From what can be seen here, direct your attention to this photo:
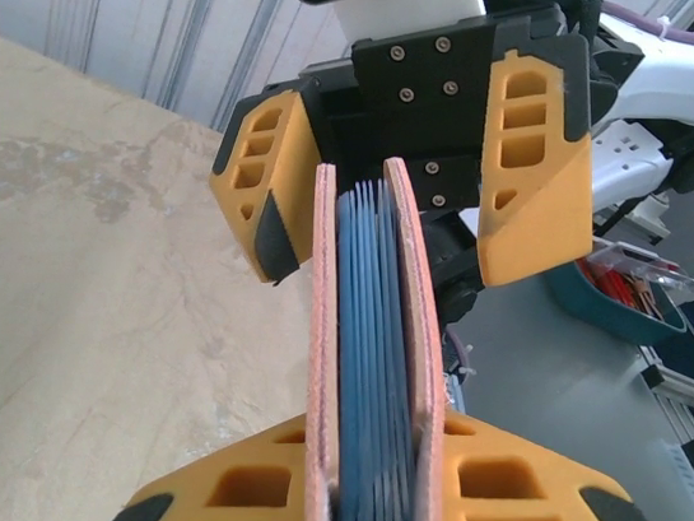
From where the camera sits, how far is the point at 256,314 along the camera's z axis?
17.92 inches

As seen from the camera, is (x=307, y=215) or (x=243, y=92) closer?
(x=307, y=215)

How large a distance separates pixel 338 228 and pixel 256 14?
605 mm

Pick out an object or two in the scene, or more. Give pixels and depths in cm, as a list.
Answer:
- credit cards (371, 367): 6.7 cm
- card holder (324, 367): 6.4 cm
- beige table (103, 303): 38.8 cm

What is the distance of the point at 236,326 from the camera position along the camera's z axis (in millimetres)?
435

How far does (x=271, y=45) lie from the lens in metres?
0.62

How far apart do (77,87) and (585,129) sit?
58.5 cm

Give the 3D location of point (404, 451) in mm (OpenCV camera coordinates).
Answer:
(7, 24, 63)

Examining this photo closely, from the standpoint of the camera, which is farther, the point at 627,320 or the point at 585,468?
the point at 627,320

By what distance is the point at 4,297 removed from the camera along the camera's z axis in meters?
0.35

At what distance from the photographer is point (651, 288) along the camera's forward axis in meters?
0.81

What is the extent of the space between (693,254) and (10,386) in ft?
10.77

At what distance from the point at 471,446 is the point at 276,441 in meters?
0.03

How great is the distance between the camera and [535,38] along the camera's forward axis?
14.0 cm

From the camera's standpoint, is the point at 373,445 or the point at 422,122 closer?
the point at 373,445

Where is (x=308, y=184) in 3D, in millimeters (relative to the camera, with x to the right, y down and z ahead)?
(-13, -26, 167)

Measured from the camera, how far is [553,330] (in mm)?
702

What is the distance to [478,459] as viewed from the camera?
71 mm
